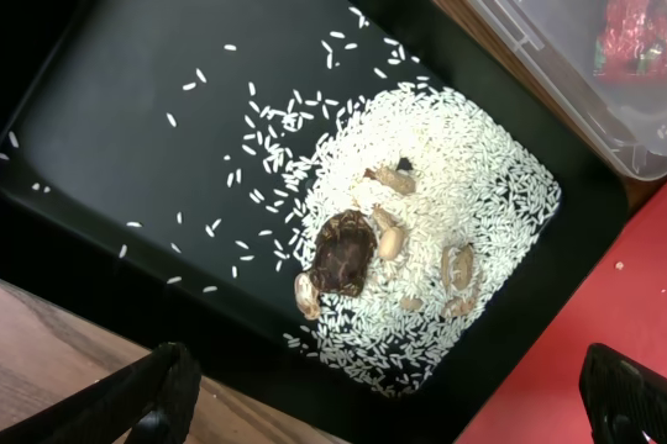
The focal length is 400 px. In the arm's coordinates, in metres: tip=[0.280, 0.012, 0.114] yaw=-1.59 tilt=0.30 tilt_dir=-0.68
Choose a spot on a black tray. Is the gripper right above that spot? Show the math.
Black tray: pixel (61, 234)
Going straight down, the gripper lands at: (348, 251)
Gap right in the image: about -0.131 m
Gap up in the image: about 0.006 m
Image right, in the arm's axes = (cos(yaw), sin(yaw)) = (cos(-1.59), sin(-1.59)) = (-0.019, -1.000)
Image up, in the arm's axes = (-sin(yaw), cos(yaw)) = (1.000, -0.019)
Move = gap right * image right + gap up * image up = -0.131 * (-0.019, -1.000) + 0.006 * (1.000, -0.019) = (0.008, 0.131) m
Target = tip + move = (0.280, 0.012) + (0.008, 0.131) = (0.288, 0.143) m
Distance to move = sqrt(0.008^2 + 0.131^2) = 0.131 m
Lined up (within 0.02 m)? 0.131 >= 0.02, so no
